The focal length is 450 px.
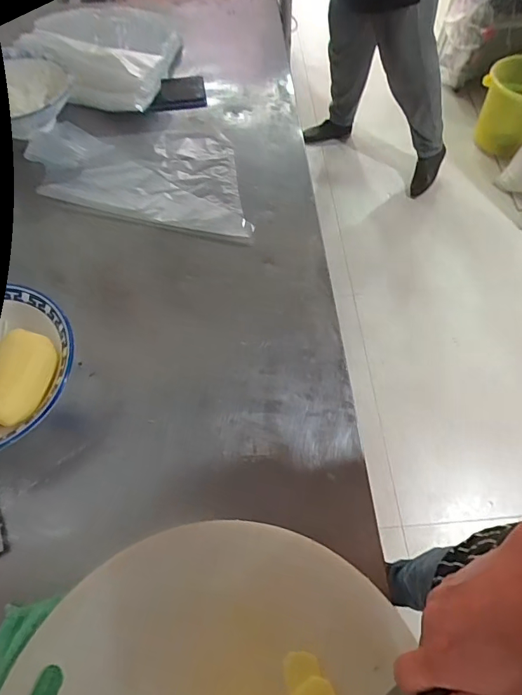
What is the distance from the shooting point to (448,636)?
29.5cm

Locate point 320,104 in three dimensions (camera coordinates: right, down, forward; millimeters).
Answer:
(243, -994, 1850)

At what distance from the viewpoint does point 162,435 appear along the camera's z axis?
1.631 feet

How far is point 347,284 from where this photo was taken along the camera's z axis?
164.0 cm

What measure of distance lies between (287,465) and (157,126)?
590 millimetres

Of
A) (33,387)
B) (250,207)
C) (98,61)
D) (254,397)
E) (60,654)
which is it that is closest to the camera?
(60,654)

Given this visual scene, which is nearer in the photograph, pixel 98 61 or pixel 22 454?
pixel 22 454

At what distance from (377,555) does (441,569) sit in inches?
7.67

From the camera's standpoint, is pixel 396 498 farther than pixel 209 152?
Yes

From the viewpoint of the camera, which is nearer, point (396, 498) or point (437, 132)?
point (396, 498)

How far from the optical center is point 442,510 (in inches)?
50.10

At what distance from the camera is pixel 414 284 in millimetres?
1698

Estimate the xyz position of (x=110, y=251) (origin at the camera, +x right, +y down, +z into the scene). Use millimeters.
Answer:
(-203, -130, 611)

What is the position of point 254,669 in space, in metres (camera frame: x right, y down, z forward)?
(-0.005, 0.272, 0.381)

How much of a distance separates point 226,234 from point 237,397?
9.72 inches

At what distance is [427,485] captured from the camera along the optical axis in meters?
1.305

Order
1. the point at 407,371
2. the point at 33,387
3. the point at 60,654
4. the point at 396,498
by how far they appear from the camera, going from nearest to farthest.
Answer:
the point at 60,654 < the point at 33,387 < the point at 396,498 < the point at 407,371

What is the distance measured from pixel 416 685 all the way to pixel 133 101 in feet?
2.683

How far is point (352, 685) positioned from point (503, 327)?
1720mm

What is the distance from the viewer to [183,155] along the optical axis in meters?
0.719

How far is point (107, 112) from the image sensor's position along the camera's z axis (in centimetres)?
74.1

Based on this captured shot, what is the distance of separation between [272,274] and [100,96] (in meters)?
0.440

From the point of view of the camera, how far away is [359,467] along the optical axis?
480 mm
